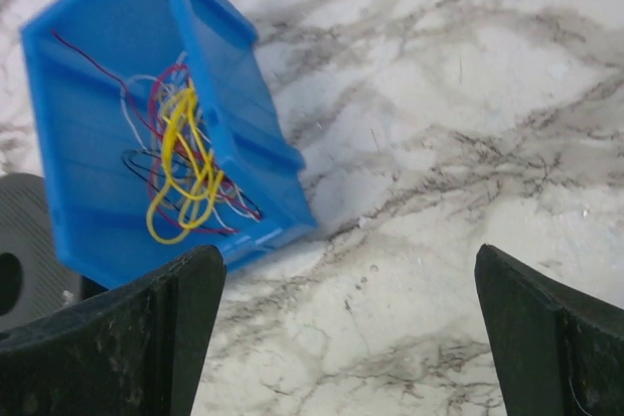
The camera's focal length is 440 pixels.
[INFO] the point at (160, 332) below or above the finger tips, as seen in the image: below
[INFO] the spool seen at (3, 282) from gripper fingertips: 406 mm
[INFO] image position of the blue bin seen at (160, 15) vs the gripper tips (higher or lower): higher
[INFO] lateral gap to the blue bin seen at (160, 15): left by 165 mm
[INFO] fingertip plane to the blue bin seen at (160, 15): 274 mm
